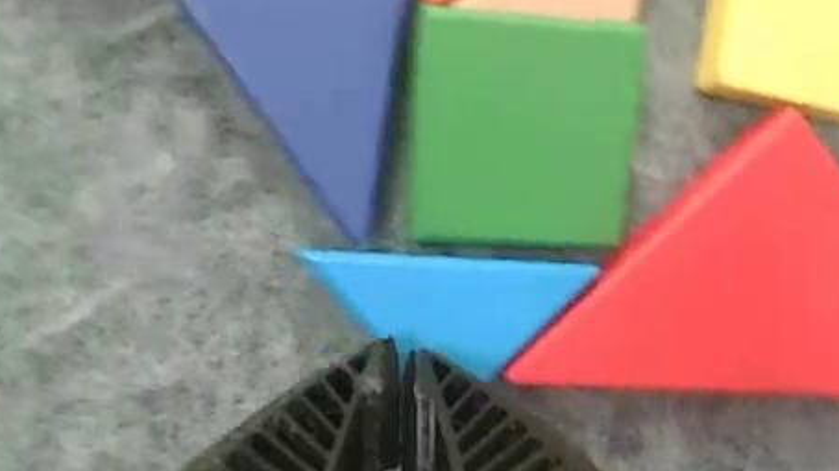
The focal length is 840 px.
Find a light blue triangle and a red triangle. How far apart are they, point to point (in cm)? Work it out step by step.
Light blue triangle: pixel (470, 309), depth ~ 13.0 cm
Red triangle: pixel (769, 285), depth ~ 13.8 cm
Difference across the image ~ 5.0 cm
Depth difference = 13.8 - 13.0 = 0.8 cm
Total distance = sqrt(difference across the image**2 + depth difference**2) = sqrt(5.0**2 + 0.8**2) = 5.1 cm
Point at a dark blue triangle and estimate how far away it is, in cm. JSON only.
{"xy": [302, 4], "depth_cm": 12.7}
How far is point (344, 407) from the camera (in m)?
0.110
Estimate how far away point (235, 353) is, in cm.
13.0
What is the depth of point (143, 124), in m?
0.128
